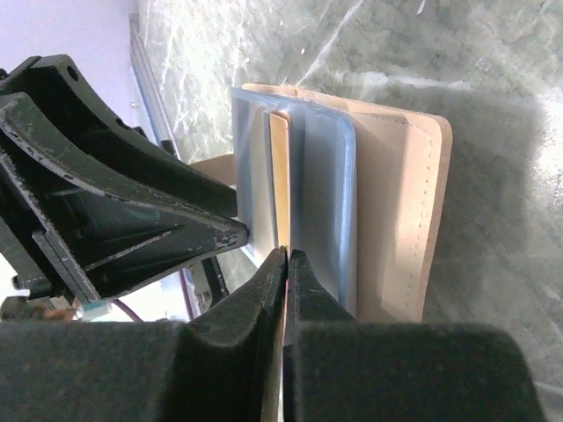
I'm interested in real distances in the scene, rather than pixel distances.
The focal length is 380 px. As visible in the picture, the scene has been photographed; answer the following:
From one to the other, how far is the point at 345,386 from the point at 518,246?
0.274 feet

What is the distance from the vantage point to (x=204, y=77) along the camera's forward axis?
0.294 metres

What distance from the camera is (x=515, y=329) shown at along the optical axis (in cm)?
9.8

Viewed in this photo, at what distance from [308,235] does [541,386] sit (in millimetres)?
90

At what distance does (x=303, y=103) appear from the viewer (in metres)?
0.139

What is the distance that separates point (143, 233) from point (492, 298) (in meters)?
0.147

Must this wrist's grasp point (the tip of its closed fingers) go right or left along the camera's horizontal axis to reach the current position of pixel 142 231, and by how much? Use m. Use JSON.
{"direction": "left", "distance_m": 0.068}

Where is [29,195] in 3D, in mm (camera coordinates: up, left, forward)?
(6, 101, 157)

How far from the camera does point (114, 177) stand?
0.167 meters

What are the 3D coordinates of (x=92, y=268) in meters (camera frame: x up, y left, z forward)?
(-0.027, 0.088, 0.184)

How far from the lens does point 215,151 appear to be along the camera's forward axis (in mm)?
306

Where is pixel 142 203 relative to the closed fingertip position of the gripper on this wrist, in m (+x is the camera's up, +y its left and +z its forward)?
(0.021, 0.062, 0.018)

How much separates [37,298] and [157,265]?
55 mm

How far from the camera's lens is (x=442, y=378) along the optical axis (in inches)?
1.16

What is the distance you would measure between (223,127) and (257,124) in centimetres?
11.3

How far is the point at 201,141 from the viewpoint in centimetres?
33.7

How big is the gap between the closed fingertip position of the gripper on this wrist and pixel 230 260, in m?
0.185

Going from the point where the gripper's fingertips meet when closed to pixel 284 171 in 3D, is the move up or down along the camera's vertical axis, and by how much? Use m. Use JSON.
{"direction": "up", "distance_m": 0.034}

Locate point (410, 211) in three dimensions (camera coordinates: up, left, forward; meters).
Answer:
(0.000, -0.038, 0.110)

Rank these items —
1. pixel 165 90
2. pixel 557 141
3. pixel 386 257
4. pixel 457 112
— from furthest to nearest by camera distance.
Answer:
1. pixel 165 90
2. pixel 386 257
3. pixel 457 112
4. pixel 557 141

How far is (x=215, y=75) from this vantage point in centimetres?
27.1

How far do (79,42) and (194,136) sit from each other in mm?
292

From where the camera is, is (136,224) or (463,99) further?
(136,224)

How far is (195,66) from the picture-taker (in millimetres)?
308

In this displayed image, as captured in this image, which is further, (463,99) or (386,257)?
(386,257)

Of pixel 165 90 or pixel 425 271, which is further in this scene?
pixel 165 90

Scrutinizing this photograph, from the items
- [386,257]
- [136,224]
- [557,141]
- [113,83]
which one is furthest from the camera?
[113,83]
